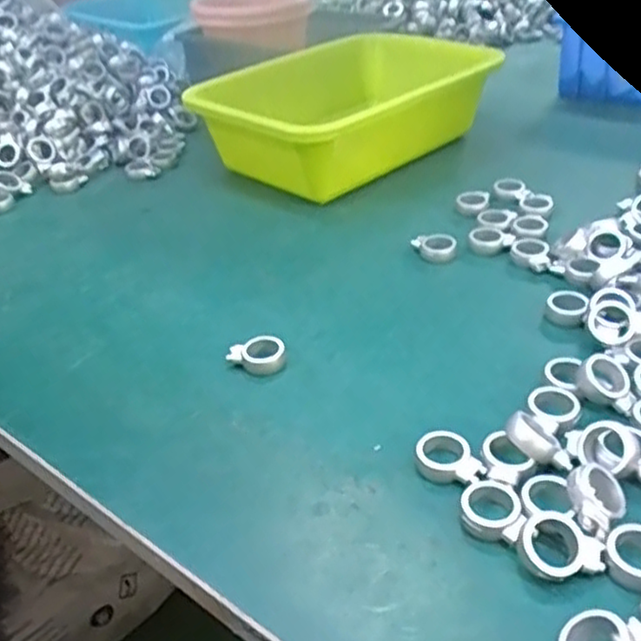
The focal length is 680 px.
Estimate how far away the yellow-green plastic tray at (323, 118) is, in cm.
66.8
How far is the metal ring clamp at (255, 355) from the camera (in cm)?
40.7
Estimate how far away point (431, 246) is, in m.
0.495
